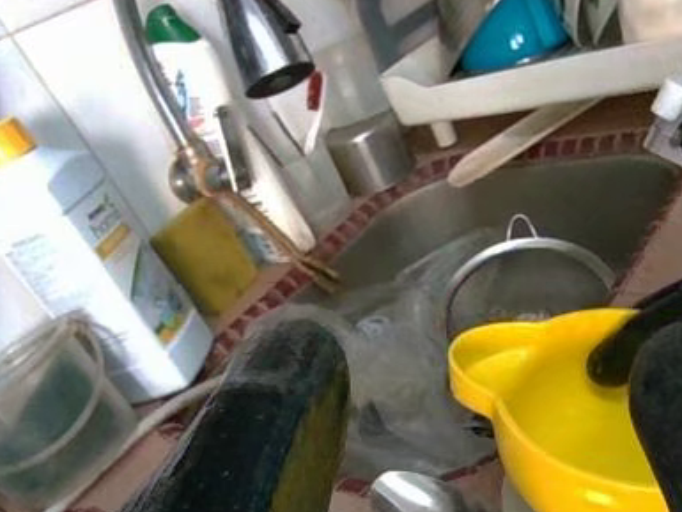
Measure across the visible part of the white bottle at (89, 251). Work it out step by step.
Real span ~ 9.1 cm
Endpoints: (38, 297), (132, 214)
Apparent span = sqrt((132 - 38)**2 + (297 - 214)**2) = 125 px
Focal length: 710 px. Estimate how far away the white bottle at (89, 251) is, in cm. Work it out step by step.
Depth = focal length * real span / apparent span = 710 * 9.1 / 125 = 51.7 cm
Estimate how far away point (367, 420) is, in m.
0.639
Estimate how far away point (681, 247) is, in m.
0.453
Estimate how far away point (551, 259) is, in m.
0.675
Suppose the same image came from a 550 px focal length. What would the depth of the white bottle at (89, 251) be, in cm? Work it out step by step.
Depth = focal length * real span / apparent span = 550 * 9.1 / 125 = 40.0 cm
